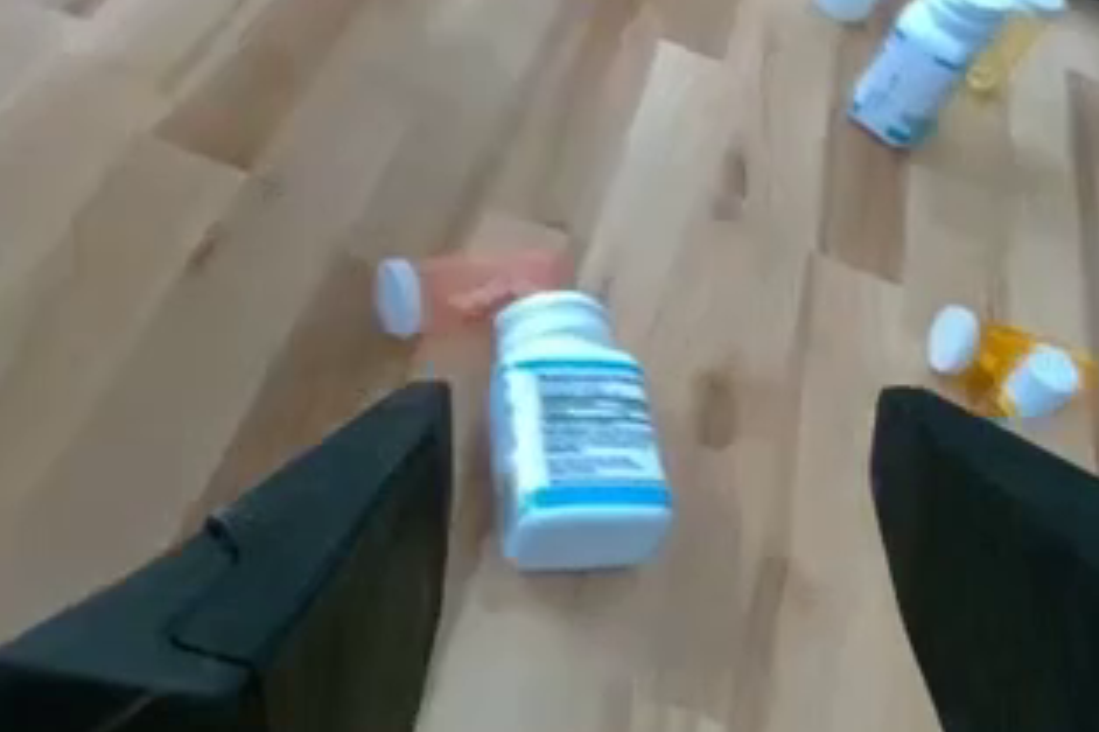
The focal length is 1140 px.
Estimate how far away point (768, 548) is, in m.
0.386
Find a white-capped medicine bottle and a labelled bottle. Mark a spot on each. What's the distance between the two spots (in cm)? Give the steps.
White-capped medicine bottle: at (586, 509), depth ≈ 33.5 cm
Labelled bottle: at (1020, 376), depth ≈ 37.9 cm
Offset in the image plane ≈ 14.9 cm
Depth offset = 37.9 − 33.5 = 4.4 cm
Total distance = √(offset in the image plane² + depth offset²) = √(14.9² + 4.4²) = 15.5 cm
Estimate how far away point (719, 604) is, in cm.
36.7
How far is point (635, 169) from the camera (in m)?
0.489
